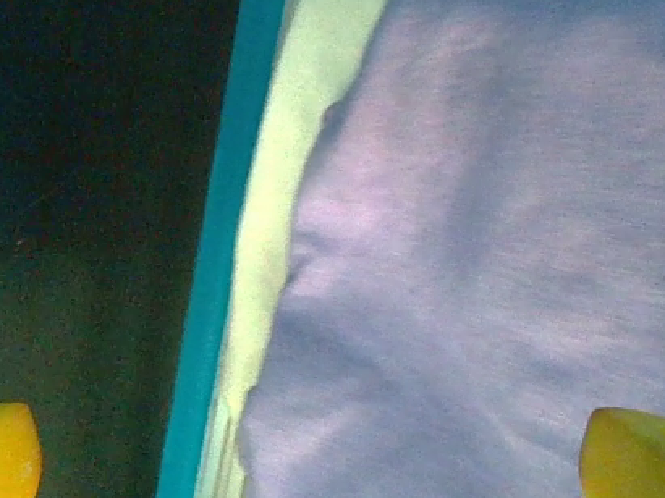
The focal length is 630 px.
> How far is the purple shirt at pixel (557,230) from me, looking through this camera?
14.3 centimetres
> How far is the spot at (264,84) from me, looking through this camera?
31.0 centimetres
> How far is the spot at (266,253) from me, looking through this camera?
19.9 centimetres
> How far is the spot at (489,75) from me, looking through this camera?
14.7 centimetres
> How far is the spot at (523,403) from me, looking through this camera?
15.2 centimetres
